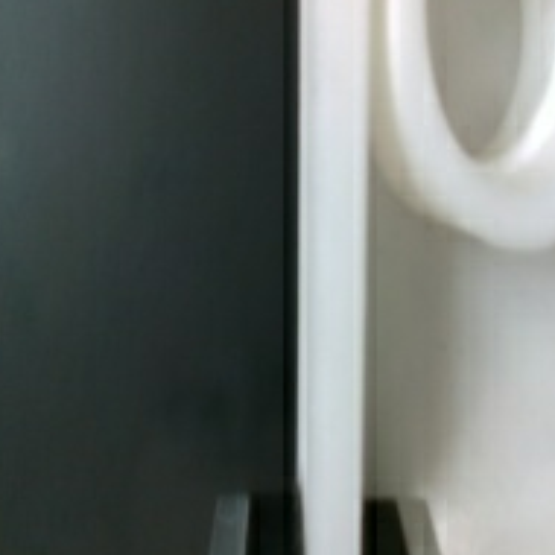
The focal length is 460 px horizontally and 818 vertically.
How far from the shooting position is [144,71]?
0.305 ft

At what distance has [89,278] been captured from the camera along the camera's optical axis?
9.7cm

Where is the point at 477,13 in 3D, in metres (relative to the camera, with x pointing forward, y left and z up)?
(0.072, -0.031, 0.023)

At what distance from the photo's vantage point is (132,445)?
100 mm

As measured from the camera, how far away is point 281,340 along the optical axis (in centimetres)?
9.5

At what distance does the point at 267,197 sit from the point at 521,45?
0.047m

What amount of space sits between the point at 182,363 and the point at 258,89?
0.117 ft

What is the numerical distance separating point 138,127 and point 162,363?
0.028 m

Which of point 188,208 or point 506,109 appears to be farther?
point 188,208

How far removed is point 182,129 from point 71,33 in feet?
0.079

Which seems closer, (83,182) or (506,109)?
(506,109)

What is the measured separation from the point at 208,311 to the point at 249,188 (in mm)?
17

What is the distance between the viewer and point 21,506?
0.102 m

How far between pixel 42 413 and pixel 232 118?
0.054m

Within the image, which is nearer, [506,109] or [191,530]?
[506,109]

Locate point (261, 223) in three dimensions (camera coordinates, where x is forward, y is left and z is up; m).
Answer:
(0.095, 0.003, 0.006)

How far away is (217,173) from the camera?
0.309ft

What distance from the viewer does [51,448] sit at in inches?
3.95

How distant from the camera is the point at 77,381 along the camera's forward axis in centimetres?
9.9

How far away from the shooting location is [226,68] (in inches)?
3.64

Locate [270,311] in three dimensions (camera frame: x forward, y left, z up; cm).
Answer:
(9.6, 0.2, -0.4)
